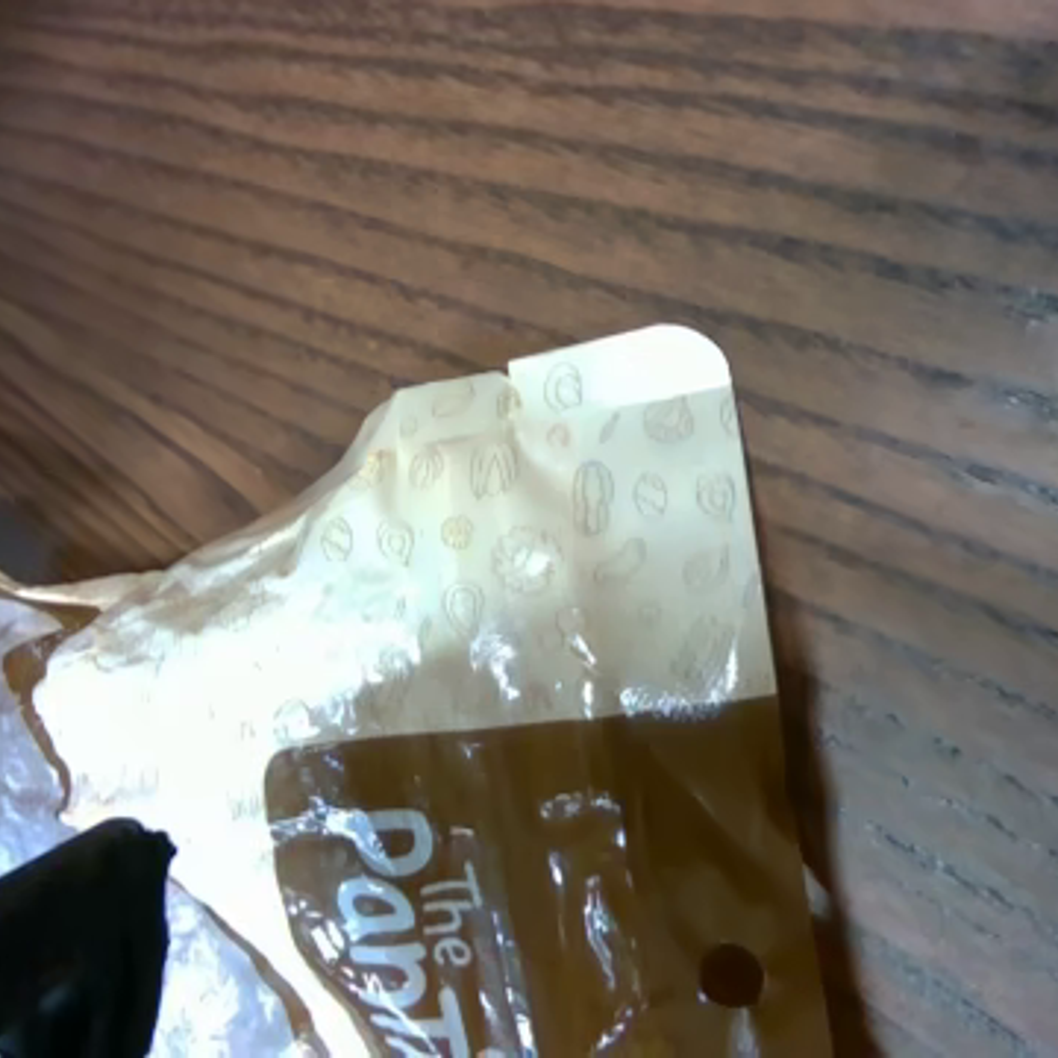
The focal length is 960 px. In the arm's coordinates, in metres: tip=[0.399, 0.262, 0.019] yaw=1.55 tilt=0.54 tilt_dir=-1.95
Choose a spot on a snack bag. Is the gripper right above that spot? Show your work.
Snack bag: pixel (421, 703)
Spot straight below the gripper: (743, 791)
Error right in the picture ~ -0.037 m
Error up in the picture ~ 0.007 m
Picture right, in the arm's axes = (cos(yaw), sin(yaw)) = (cos(1.55), sin(1.55)) = (0.021, 1.000)
Picture up, in the arm's axes = (-sin(yaw), cos(yaw)) = (-1.000, 0.021)
Move = error right * picture right + error up * picture up = -0.037 * (0.021, 1.000) + 0.007 * (-1.000, 0.021) = (-0.008, -0.037) m
Goal = tip + move = (0.399, 0.262) + (-0.008, -0.037) = (0.391, 0.225) m
Length of the move = sqrt((-0.008)**2 + (-0.037)**2) = 0.038 m
Lined up (within 0.02 m)? 0.038 >= 0.02, so no
